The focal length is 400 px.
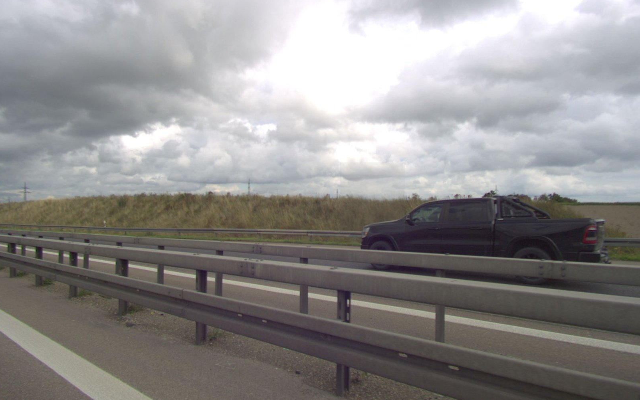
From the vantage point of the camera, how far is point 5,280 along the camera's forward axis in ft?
30.2

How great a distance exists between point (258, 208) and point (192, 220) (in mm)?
8894

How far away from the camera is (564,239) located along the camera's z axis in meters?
8.46

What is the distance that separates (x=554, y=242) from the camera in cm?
859

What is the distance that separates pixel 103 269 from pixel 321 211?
29798 mm

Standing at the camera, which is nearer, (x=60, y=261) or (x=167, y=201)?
(x=60, y=261)

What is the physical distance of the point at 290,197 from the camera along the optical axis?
43711 mm

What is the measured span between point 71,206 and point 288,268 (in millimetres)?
78988

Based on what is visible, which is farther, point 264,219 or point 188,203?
point 188,203

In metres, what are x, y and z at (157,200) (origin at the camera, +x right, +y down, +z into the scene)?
(-24.85, 0.04, 59.41)

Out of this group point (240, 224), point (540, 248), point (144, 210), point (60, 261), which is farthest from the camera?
point (144, 210)

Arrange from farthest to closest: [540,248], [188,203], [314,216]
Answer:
1. [188,203]
2. [314,216]
3. [540,248]

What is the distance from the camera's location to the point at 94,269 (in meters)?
11.2

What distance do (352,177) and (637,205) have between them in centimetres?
1556

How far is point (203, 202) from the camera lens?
5239cm

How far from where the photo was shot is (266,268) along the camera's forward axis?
38.6ft

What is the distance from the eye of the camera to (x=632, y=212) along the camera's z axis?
7983mm

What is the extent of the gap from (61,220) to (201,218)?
38232 millimetres

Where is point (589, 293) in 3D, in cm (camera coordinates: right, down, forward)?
(142, 48, 218)

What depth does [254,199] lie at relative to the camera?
1870 inches

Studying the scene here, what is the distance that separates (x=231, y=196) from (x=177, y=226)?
746 cm

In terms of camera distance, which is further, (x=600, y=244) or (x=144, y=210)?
(x=144, y=210)

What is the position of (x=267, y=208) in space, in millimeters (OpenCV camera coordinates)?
(-6034, 888, 44786)
